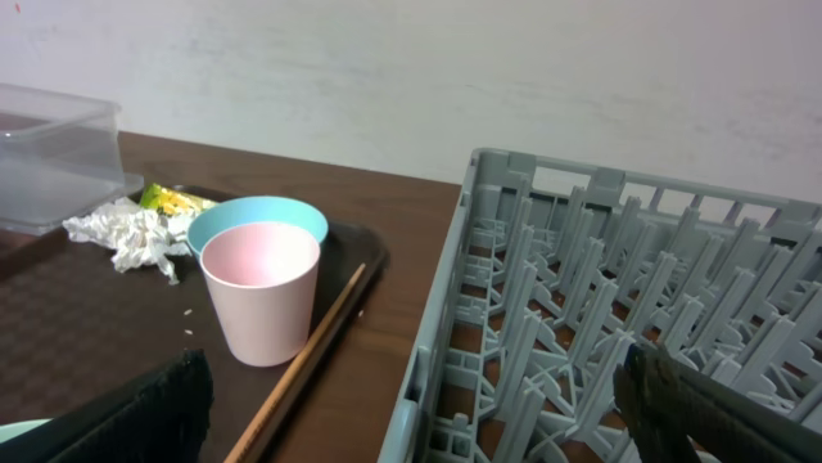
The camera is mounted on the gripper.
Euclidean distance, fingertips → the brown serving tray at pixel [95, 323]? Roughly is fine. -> 32 cm.
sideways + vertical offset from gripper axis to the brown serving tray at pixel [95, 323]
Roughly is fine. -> 24 cm left / 12 cm down.
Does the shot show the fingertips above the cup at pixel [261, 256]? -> No.
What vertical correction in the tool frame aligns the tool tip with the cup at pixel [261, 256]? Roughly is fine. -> 7 cm down.
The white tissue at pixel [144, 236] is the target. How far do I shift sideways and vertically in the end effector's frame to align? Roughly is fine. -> 24 cm left / 9 cm down.
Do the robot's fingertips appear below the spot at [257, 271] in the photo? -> Yes.
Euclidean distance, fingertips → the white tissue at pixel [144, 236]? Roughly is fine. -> 36 cm.
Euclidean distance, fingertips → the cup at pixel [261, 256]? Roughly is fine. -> 24 cm.
